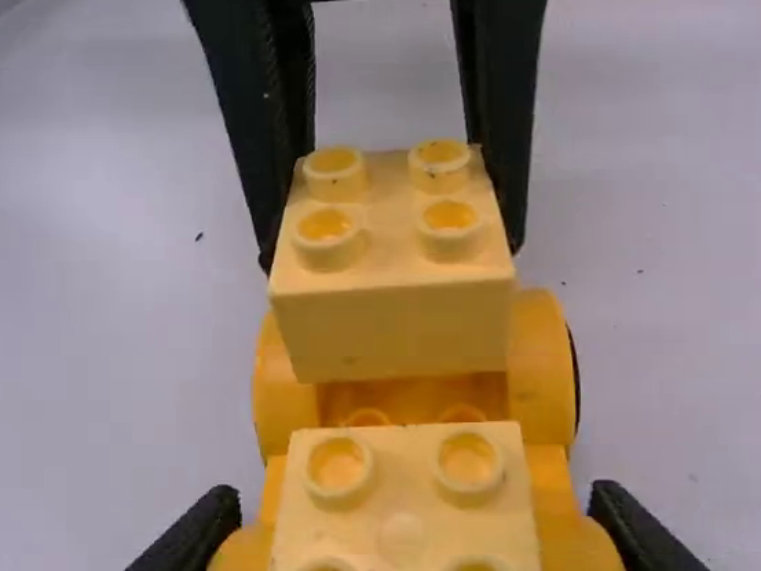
Question: How far apart sideways are the gripper tips and the paler yellow block at pixel <392, 281>, and in what direction (cm)? Leave out the unit. Use signs: + is right.
Answer: -0.4

Question: Vertical misalignment, gripper frame, to the paler yellow block at pixel <392, 281>: how much and which way (cm)? Leave out the unit. Use signs: + is down.
Answer: -4.5

Question: Could you estimate how far the paler yellow block at pixel <392, 281> is from the camera (cm)? Leave out the unit.
Answer: 7.5

